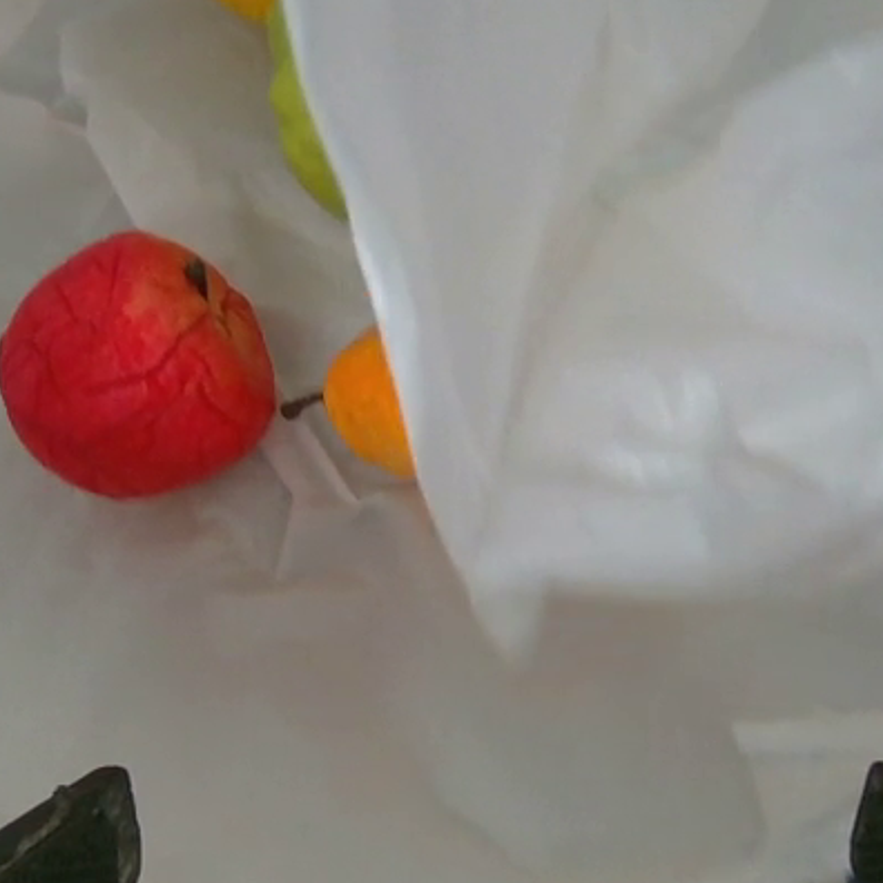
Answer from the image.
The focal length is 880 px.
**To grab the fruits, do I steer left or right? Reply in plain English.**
To center on the fruits, the arm must translate left.

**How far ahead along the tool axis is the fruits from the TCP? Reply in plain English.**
Moving straight along its axis, the tool tip reaches the level of the fruits after 113 millimeters.

